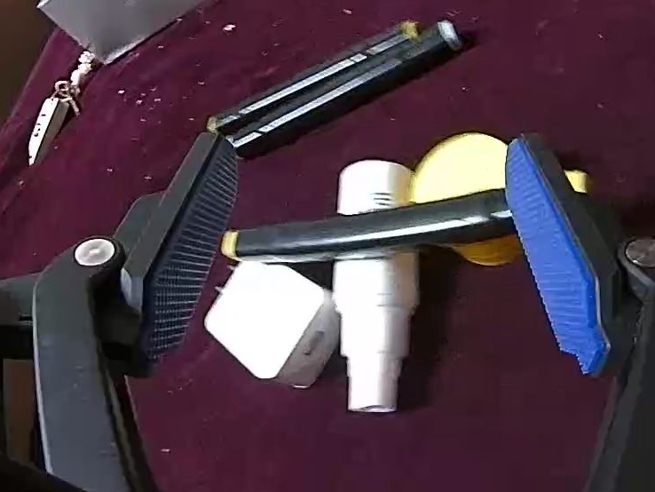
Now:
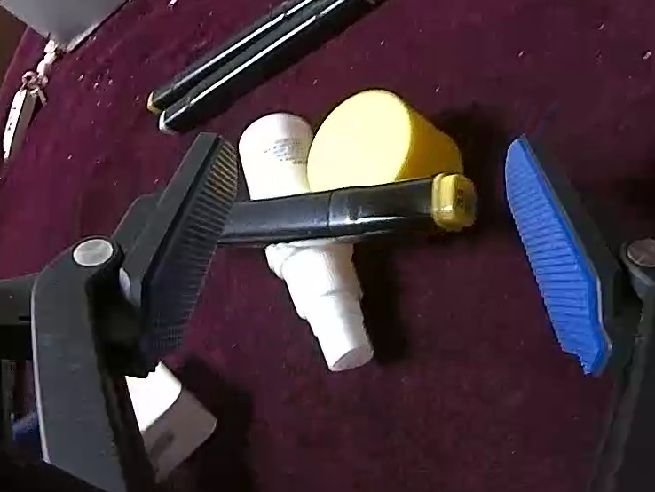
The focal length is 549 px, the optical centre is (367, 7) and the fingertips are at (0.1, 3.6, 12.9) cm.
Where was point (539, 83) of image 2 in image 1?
[619, 133]
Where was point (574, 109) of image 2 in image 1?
[652, 157]
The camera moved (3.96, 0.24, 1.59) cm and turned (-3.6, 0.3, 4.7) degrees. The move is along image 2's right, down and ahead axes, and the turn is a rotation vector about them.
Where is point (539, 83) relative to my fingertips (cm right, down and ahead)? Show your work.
Same point in image 1: (619, 133)
Lens distortion: too large to triangulate
Depth ≈ 17.2 cm
Right of the camera ≈ 5.6 cm
Down from the camera ≈ 2.5 cm
Offset = (right, down, depth) - fingertips = (5.6, 2.5, 17.2) - (0.1, 3.6, 12.9) = (5.5, -1.1, 4.3) cm
Would the fingertips close on that exact spot? no
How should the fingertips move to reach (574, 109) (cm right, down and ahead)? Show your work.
Same point in image 1: (652, 157)
Lens distortion: too large to triangulate
Depth ≈ 15.8 cm
Right of the camera ≈ 6.4 cm
Down from the camera ≈ 3.1 cm
Offset = (right, down, depth) - fingertips = (6.4, 3.1, 15.8) - (0.1, 3.6, 12.9) = (6.3, -0.5, 2.9) cm
Would the fingertips close on that exact spot? no
